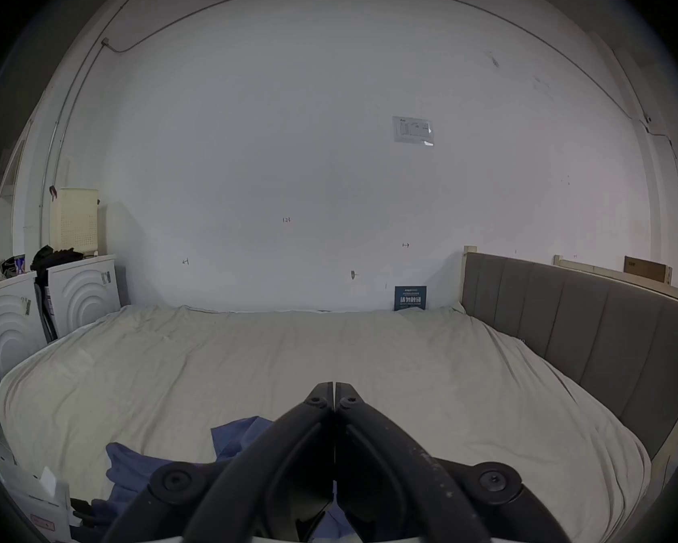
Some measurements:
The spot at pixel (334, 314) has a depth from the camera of 107.0cm.
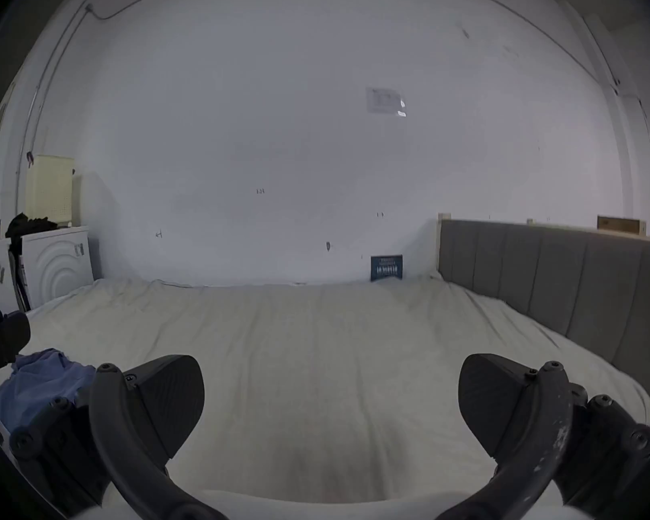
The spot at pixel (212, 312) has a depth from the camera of 74.0cm.
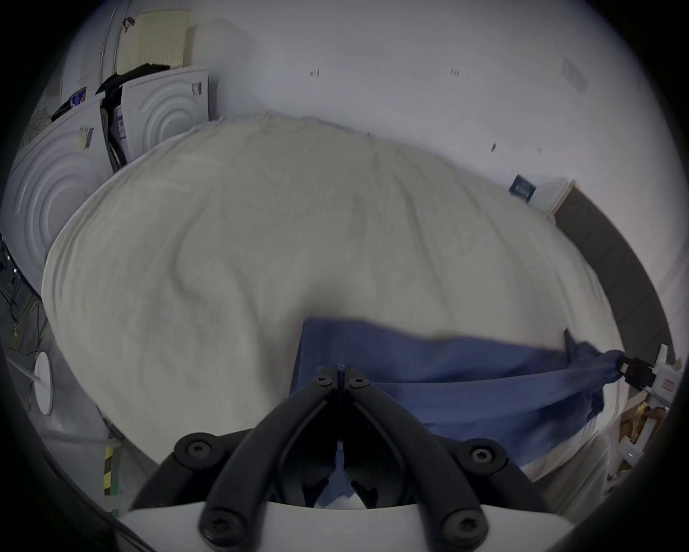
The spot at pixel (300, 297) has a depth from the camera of 20.5cm.
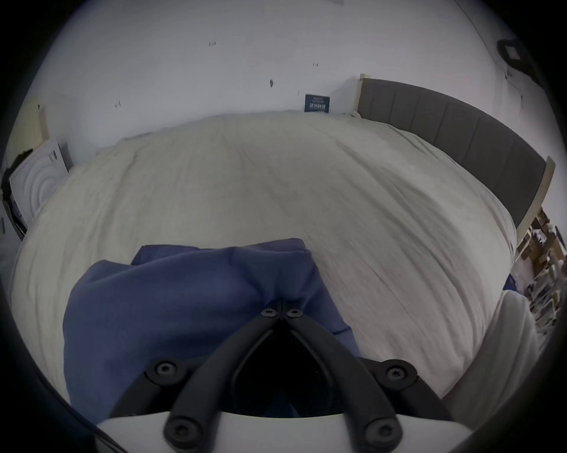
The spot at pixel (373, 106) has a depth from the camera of 74.4cm.
